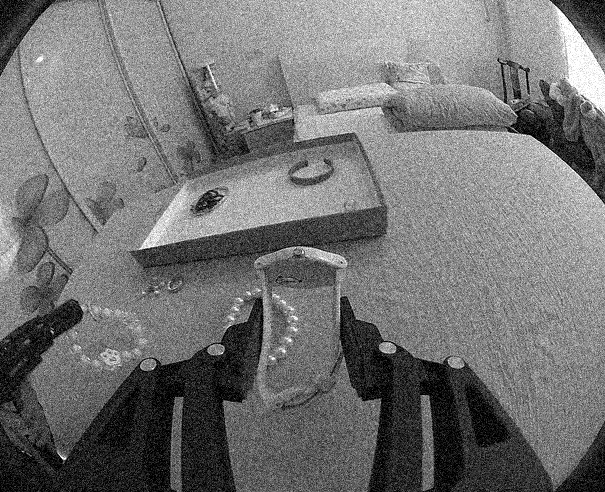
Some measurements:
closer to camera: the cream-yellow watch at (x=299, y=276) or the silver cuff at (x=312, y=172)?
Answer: The cream-yellow watch
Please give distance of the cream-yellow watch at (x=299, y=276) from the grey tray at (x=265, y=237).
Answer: 10.9 centimeters
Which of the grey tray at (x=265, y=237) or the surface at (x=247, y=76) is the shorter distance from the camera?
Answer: The grey tray at (x=265, y=237)
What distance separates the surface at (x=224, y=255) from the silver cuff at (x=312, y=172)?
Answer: 17.4 centimeters
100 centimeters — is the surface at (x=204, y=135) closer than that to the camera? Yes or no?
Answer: No
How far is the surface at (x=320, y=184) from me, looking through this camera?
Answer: 30.0 centimeters
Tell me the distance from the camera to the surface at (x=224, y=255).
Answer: 24.6 centimeters
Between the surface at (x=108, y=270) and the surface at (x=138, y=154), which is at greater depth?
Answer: The surface at (x=138, y=154)
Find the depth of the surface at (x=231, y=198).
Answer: 33.8 centimeters
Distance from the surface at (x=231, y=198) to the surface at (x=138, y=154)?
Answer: 133.0 centimeters
